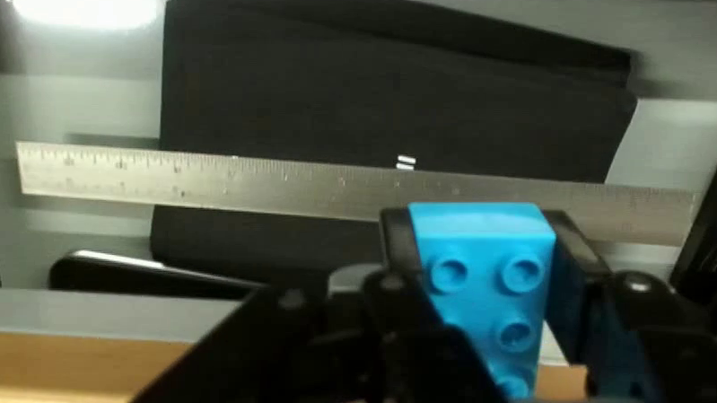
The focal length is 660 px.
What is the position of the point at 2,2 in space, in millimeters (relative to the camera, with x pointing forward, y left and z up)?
(341, 181, 101)

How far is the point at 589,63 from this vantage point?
0.335m

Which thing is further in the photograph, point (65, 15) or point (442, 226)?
point (65, 15)

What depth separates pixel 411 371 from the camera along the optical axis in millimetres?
91

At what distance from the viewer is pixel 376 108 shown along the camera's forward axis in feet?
1.121

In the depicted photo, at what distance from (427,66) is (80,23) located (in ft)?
0.591

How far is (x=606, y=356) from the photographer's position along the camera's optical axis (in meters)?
0.131

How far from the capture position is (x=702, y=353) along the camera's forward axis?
0.097 m

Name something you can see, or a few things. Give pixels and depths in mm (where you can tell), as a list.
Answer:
- steel ruler (285,185)
- light-blue studded block (487,259): 150 mm

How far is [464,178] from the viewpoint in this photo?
31.9cm

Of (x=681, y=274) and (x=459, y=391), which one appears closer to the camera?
(x=459, y=391)

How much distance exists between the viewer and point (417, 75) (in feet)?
1.103

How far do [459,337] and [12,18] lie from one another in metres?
0.331

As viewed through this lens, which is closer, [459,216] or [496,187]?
[459,216]

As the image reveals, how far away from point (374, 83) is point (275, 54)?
52 mm

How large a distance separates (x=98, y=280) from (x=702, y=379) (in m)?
0.336

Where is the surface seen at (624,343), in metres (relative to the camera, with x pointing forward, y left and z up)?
(0.115, -0.047, -0.025)

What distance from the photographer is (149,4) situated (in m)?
0.338
